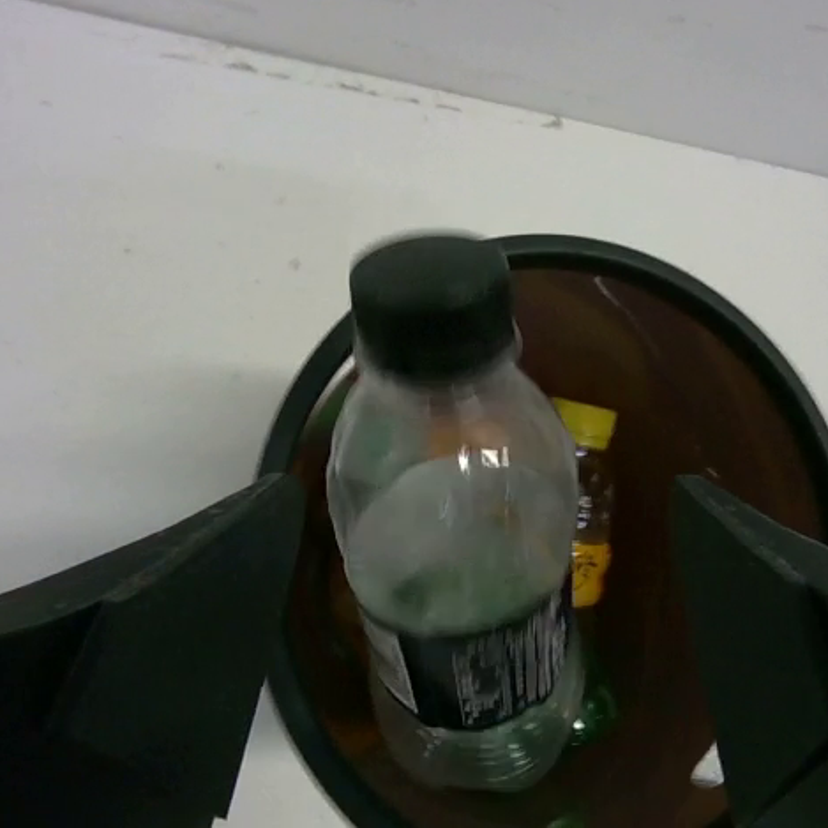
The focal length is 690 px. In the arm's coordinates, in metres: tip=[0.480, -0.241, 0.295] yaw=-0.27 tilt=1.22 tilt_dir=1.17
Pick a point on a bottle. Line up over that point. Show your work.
Bottle: pixel (588, 422)
Where the gripper would land: (349, 584)
Error right in the image ≈ 0.081 m
Error up in the image ≈ 0.058 m
Image right, in the arm's axes = (cos(yaw), sin(yaw)) = (cos(-0.27), sin(-0.27)) = (0.964, -0.267)
Image up, in the arm's axes = (-sin(yaw), cos(yaw)) = (0.267, 0.964)
Move = error right × image right + error up × image up = 0.081 × (0.964, -0.267) + 0.058 × (0.267, 0.964) = (0.094, 0.034) m
New position = tip + move = (0.480, -0.241) + (0.094, 0.034) = (0.574, -0.207) m
Distance to move = √(0.094² + 0.034²) = 0.100 m
Lined up before moving (within 0.02 m)? 0.100 ≥ 0.02, so no
